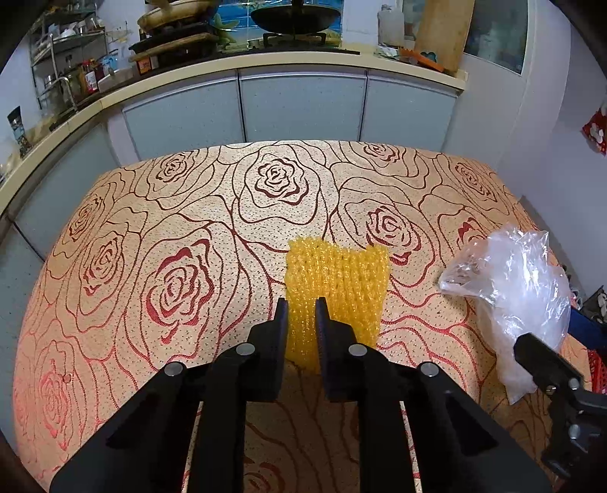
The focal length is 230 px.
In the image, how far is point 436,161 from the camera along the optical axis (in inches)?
10.30

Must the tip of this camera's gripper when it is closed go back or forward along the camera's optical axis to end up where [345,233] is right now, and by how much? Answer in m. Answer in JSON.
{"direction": "forward", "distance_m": 0.049}

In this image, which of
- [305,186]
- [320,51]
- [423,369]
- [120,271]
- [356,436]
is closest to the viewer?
[423,369]

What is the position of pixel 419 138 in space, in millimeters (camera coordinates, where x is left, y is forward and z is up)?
(-422, 693, 397)

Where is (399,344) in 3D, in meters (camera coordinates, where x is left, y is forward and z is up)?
(-0.060, 0.125, -0.058)

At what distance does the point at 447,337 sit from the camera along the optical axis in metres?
0.124

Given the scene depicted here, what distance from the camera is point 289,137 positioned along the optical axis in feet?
2.109

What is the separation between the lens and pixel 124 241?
17.4 cm

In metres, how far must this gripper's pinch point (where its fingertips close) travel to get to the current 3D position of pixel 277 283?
0.029

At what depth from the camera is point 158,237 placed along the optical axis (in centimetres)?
17.7

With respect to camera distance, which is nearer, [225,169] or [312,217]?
[312,217]

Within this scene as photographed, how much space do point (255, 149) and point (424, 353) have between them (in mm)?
266

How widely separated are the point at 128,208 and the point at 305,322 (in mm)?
226

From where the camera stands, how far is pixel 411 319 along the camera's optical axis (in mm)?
135

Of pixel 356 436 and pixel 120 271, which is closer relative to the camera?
pixel 356 436

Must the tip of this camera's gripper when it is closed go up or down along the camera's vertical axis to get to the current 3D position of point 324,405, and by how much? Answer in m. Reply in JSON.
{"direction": "down", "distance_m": 0.049}

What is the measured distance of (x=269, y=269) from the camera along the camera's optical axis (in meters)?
0.159

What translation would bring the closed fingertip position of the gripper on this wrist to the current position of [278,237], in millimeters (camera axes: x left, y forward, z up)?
(17, 46, 43)

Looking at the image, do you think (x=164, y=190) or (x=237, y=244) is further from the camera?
(x=164, y=190)

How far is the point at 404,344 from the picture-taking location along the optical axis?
12.4 centimetres

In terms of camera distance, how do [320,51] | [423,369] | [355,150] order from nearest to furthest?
[423,369]
[355,150]
[320,51]

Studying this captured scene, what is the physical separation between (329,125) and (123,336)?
2.296 ft

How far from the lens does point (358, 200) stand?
0.672 ft

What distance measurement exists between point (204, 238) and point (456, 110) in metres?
0.912

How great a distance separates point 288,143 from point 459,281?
240 mm

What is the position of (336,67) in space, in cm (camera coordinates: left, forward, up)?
(-9.5, 49.1, 49.6)

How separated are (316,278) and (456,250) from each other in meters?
0.129
